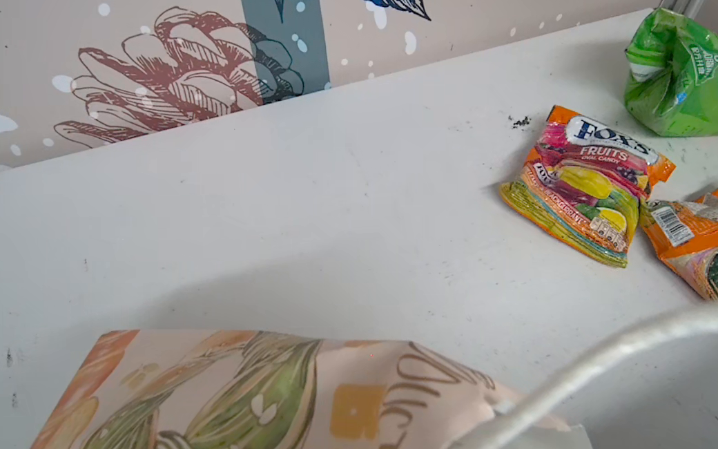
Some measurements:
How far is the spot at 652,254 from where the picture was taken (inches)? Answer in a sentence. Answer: The spot at 652,254 has a depth from the camera of 17.1 inches.
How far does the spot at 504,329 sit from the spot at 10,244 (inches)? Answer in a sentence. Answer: The vector from the spot at 10,244 to the spot at 504,329 has a length of 17.8 inches.
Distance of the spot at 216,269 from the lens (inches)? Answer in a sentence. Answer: The distance from the camera to the spot at 216,269 is 16.7 inches.
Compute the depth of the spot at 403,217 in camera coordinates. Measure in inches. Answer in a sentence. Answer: The camera's distance to the spot at 403,217 comes out to 18.2 inches.
